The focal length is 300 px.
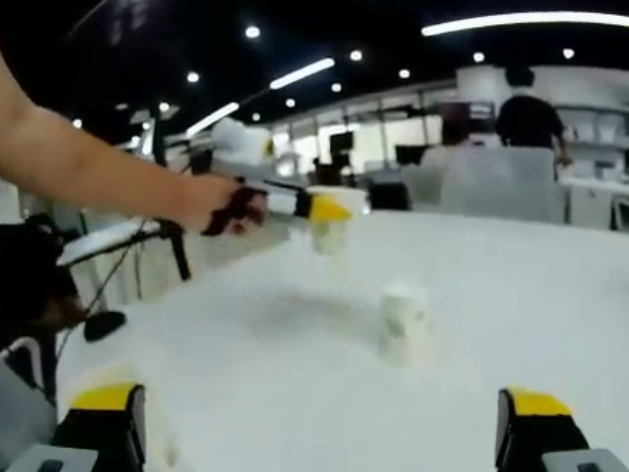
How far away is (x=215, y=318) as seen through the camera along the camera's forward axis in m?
0.49

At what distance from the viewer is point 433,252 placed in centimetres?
67.3

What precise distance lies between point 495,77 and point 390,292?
529.3 centimetres

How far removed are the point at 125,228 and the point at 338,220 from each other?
62.3cm

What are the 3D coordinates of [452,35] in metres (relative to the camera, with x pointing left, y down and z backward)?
(-1.968, -2.965, -3.354)

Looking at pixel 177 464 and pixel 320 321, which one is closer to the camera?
pixel 177 464

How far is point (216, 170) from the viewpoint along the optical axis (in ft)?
1.19

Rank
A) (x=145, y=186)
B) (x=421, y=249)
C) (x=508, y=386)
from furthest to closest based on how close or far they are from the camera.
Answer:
(x=421, y=249) → (x=145, y=186) → (x=508, y=386)

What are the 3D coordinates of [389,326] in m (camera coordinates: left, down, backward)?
(-0.083, 0.099, -0.316)

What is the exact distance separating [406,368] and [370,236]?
59.7 cm

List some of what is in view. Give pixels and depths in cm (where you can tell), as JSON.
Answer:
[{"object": "table", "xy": [332, 439], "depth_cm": 22.0}, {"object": "dark bag", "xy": [10, 303]}, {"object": "held cup", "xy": [329, 233], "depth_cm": 37.5}]

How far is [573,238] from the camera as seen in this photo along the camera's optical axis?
0.62 meters

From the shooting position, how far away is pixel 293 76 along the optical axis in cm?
448.0

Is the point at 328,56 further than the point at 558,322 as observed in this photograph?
Yes

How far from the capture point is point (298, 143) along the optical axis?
19.462 feet

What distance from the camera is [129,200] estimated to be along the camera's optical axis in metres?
0.30

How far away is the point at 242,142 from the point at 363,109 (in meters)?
5.94

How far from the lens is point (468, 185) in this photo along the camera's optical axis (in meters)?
1.02
